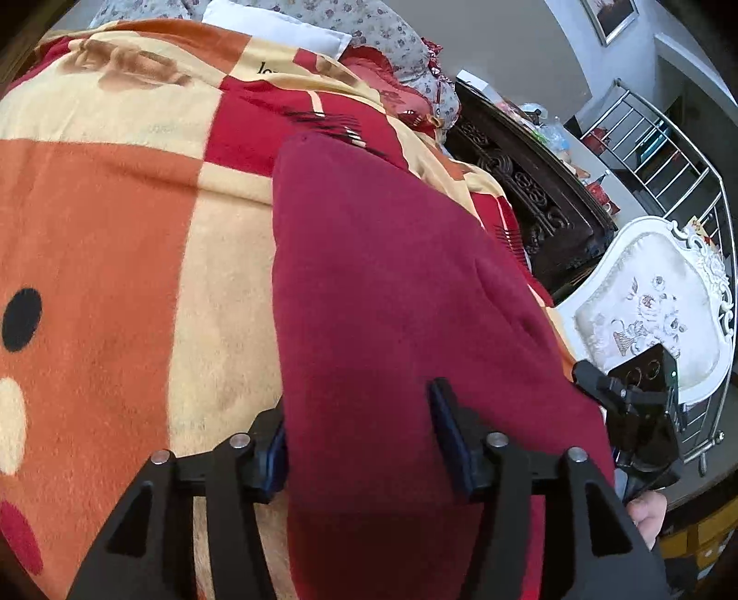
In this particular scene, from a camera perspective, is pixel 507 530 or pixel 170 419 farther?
pixel 170 419

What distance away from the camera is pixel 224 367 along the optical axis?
0.336ft

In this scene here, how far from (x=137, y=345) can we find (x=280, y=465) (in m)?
0.070

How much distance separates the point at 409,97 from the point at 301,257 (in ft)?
2.786

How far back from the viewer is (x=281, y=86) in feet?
0.943

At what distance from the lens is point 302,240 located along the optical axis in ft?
0.387

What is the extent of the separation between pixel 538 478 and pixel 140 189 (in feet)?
0.685

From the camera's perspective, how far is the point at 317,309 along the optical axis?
10.3 centimetres

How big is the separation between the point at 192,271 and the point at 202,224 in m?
0.029

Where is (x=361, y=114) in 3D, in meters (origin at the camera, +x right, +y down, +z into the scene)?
(-0.008, -0.262, 0.313)

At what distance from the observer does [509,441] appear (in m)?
0.073

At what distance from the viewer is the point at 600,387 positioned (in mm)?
122

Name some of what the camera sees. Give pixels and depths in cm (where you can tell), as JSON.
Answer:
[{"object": "dark red garment", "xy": [396, 295]}, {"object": "floral headboard", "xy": [369, 23]}, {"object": "metal rack", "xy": [668, 153]}, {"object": "dark carved cabinet", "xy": [530, 184], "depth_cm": 85.8}, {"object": "patterned blanket", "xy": [106, 240]}, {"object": "white upholstered chair", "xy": [654, 314]}]

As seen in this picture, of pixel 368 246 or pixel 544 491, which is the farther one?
pixel 368 246

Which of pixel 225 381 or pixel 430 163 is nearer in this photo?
pixel 225 381

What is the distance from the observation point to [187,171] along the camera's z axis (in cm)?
12.3

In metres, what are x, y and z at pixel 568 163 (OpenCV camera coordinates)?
(0.957, -0.702, 0.969)

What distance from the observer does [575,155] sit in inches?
49.01
